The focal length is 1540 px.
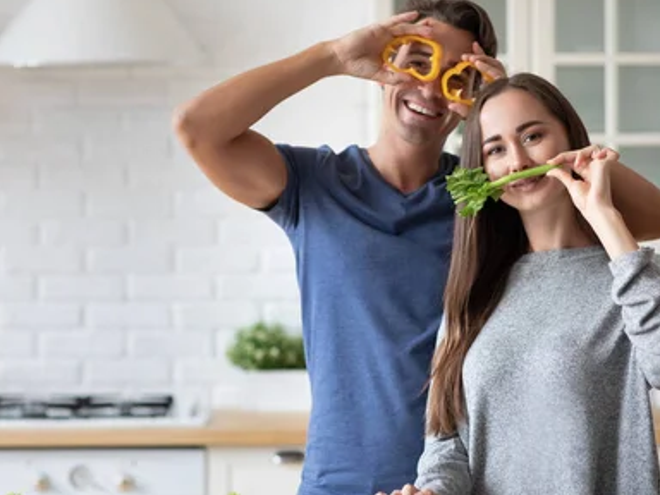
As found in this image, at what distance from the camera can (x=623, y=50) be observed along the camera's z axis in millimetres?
4587

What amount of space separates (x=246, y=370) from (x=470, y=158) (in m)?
2.23

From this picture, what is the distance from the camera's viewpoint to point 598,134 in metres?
4.58

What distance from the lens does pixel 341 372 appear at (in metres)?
2.97

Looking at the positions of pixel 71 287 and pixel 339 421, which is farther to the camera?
pixel 71 287

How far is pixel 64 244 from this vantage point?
197 inches

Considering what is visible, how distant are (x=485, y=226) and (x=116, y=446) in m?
1.92

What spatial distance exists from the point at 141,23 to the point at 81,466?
1311mm

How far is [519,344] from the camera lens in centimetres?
261

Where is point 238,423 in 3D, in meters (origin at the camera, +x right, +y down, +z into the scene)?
(-0.27, 0.51, 4.50)

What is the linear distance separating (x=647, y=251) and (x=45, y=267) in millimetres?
2939

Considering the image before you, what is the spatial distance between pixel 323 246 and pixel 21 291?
2.23m

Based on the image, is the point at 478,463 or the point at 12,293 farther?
the point at 12,293

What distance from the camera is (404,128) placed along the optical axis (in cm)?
301

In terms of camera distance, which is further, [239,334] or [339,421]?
[239,334]

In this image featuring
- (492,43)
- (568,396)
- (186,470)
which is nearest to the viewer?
(568,396)

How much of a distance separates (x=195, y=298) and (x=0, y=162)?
76 centimetres

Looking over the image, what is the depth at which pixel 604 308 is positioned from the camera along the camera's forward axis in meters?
2.59

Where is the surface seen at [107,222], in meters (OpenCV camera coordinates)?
(-0.72, -0.08, 5.00)

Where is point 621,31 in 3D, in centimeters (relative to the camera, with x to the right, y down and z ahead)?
(87, -64, 458)

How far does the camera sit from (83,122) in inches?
197

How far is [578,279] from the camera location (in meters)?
2.67

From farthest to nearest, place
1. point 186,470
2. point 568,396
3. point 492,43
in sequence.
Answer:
1. point 186,470
2. point 492,43
3. point 568,396
